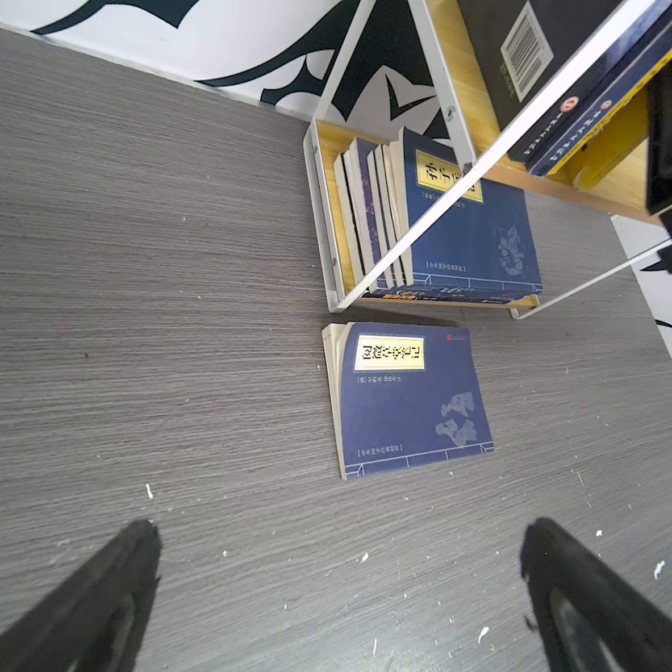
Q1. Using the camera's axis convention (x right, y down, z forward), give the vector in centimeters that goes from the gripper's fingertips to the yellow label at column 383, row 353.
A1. (4.4, -2.6, 27.3)

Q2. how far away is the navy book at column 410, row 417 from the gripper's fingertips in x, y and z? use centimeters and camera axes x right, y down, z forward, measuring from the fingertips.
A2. (7.0, 3.3, 27.9)

